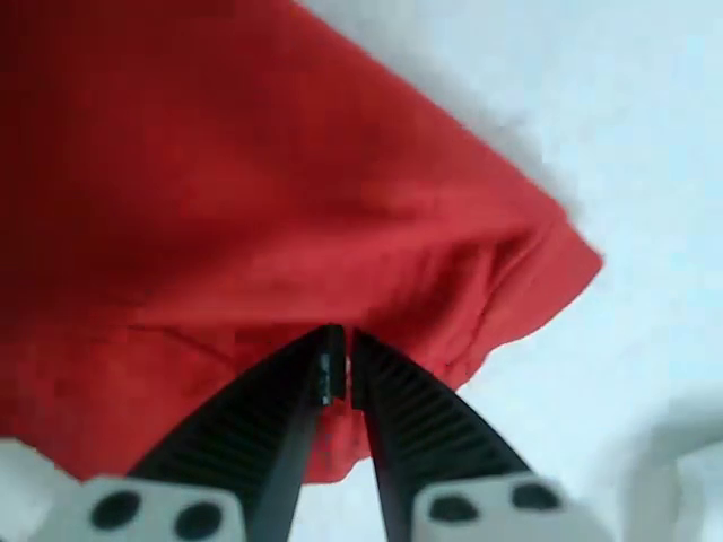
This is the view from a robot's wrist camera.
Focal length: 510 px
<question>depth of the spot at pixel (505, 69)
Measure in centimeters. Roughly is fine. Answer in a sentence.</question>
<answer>The spot at pixel (505, 69) appears at a camera distance of 13 centimeters.</answer>
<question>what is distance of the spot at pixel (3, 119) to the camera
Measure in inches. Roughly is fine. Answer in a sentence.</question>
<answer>The distance from the camera to the spot at pixel (3, 119) is 5 inches.</answer>
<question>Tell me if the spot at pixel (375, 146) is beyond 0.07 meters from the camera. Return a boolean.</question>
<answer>true</answer>
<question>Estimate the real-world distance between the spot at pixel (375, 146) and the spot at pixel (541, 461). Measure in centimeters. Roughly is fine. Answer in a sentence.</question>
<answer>The vector from the spot at pixel (375, 146) to the spot at pixel (541, 461) has a length of 14 centimeters.</answer>
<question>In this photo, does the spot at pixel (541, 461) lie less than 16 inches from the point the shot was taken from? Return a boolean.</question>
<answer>true</answer>
